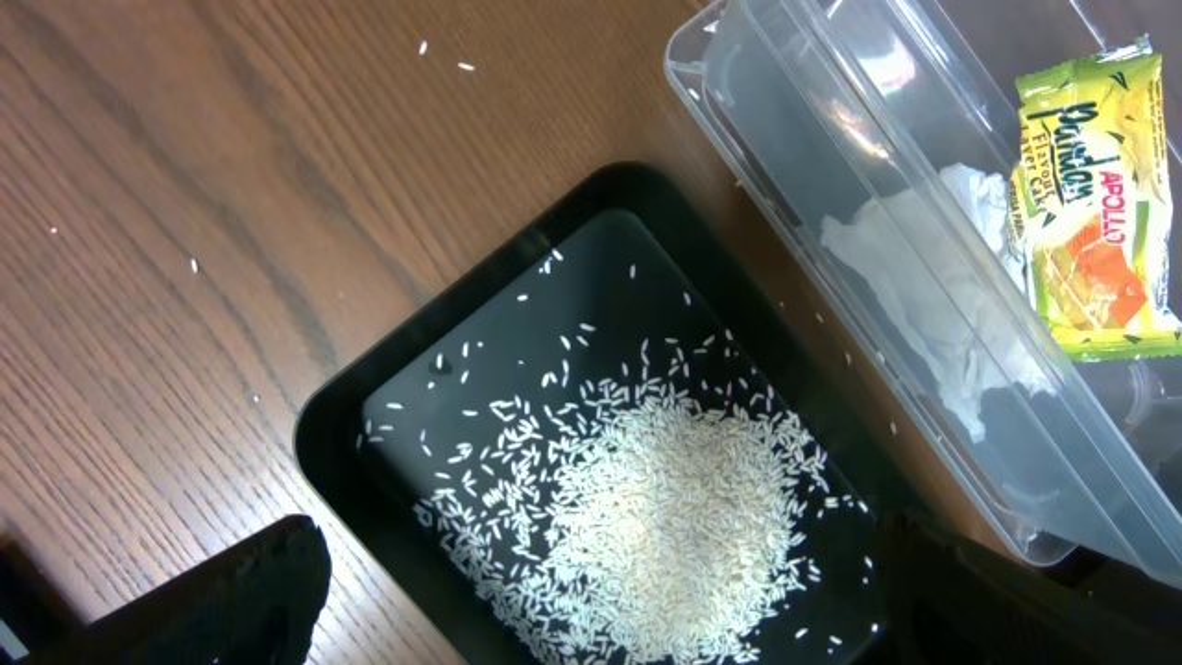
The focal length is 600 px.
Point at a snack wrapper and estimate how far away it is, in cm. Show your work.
Location: (1090, 181)
Endpoints: (1078, 61), (1101, 357)
Apparent span = sqrt((1101 - 1078)**2 + (357 - 61)**2) = 297 px
True span ~ 13.0 cm
Distance from the camera = focal length * true span / apparent span = 600 * 13.0 / 297 = 26.3 cm
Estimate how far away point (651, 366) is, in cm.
28.4
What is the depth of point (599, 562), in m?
0.28
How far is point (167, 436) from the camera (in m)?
0.26
